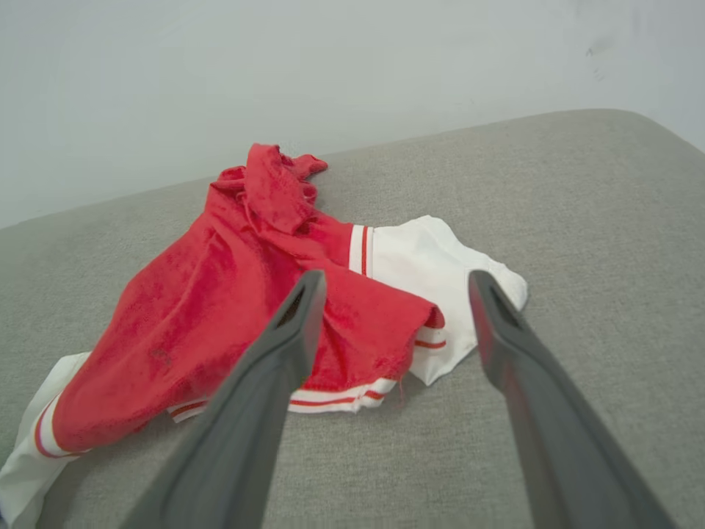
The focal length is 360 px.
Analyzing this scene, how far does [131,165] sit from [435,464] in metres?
0.770

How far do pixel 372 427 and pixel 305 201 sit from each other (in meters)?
0.190

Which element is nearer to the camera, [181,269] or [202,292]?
[202,292]

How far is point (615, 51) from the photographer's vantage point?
20.22 inches

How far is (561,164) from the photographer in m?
0.336

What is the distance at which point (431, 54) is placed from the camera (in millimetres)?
547

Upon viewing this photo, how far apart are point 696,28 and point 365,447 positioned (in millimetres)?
758

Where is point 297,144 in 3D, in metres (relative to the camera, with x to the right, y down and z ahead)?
(-0.101, -0.220, 0.667)

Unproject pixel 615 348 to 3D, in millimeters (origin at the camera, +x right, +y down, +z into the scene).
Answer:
(159, 51, 200)

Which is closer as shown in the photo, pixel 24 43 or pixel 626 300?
pixel 626 300

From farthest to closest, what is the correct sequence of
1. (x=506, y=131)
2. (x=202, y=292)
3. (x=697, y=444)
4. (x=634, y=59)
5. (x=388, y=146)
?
(x=634, y=59) → (x=388, y=146) → (x=506, y=131) → (x=202, y=292) → (x=697, y=444)

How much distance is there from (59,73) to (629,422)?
866 mm

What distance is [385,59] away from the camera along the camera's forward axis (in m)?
0.559

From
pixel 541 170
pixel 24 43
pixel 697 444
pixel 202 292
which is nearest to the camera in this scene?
pixel 697 444

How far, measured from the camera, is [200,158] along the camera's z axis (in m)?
0.702

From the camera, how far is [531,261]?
257 mm

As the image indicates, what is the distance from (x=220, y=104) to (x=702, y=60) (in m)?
0.807

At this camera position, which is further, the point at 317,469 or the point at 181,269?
the point at 181,269

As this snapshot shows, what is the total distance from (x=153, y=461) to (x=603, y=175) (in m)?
0.418

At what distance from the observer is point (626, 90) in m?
0.549

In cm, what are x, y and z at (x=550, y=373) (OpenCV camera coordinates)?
(4.2, 2.3, 7.2)

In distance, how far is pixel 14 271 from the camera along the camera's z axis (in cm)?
44.8

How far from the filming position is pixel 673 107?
1.829 ft
